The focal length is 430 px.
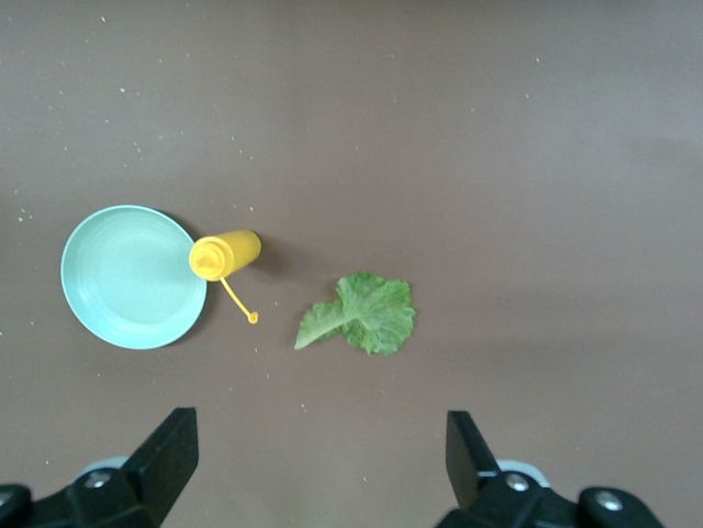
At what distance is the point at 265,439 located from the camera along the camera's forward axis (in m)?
0.637

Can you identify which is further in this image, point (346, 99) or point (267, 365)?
point (267, 365)

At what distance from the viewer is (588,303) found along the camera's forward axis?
599 millimetres

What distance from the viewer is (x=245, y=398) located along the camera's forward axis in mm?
626

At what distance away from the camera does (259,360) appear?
0.616 meters

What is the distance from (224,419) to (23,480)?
0.332m

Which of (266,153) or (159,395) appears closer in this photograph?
(266,153)

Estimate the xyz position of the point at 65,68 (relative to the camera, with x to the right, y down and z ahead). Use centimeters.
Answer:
(-37.9, -25.8, 55.2)

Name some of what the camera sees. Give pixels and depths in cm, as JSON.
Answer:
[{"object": "lettuce", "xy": [365, 314], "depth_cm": 58.2}]

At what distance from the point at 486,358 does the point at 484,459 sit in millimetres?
527

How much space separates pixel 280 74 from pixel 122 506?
0.550 m

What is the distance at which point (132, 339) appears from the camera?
0.594m

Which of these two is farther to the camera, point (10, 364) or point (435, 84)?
point (10, 364)

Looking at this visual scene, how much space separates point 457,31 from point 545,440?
23.26 inches

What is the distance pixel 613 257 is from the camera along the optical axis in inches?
23.15

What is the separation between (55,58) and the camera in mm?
550

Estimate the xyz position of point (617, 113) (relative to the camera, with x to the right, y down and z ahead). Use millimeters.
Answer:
(348, -201, 557)

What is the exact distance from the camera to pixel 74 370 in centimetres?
62.1
